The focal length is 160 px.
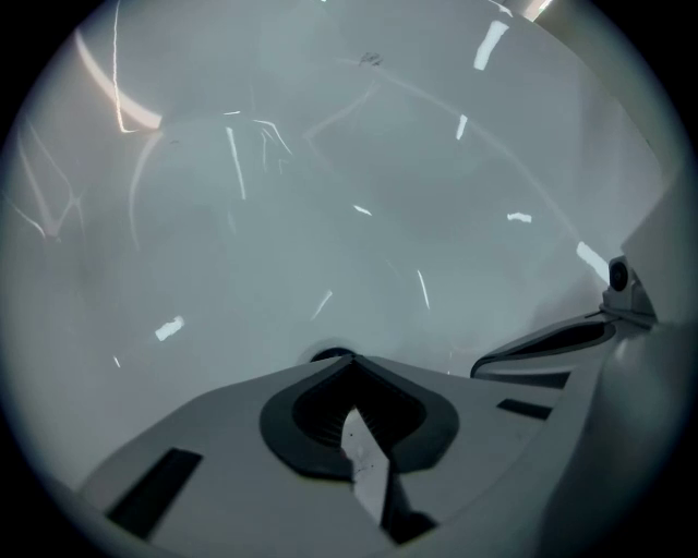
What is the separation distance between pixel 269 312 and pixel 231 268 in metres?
0.060

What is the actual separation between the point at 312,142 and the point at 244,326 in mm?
262

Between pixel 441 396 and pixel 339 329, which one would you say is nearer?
pixel 441 396

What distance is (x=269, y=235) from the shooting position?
0.168m

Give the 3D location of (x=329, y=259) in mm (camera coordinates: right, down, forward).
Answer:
(-21, -20, 177)

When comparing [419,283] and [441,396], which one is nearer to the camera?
[441,396]

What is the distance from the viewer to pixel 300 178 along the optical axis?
0.636ft

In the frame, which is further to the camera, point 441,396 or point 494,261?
point 494,261

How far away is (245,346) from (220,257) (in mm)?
93

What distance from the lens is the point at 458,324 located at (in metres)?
0.168

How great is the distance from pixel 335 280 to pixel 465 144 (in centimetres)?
22.7

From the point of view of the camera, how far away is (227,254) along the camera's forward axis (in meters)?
0.147

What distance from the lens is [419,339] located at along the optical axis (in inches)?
6.67

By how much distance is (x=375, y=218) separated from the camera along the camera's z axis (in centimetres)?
18.7

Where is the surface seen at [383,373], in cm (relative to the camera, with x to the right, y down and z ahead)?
(1.8, 5.1, 8.0)

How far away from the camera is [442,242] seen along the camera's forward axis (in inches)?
6.97

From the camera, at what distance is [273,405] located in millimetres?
49

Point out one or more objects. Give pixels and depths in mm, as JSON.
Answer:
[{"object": "drain stopper", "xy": [332, 351], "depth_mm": 152}]
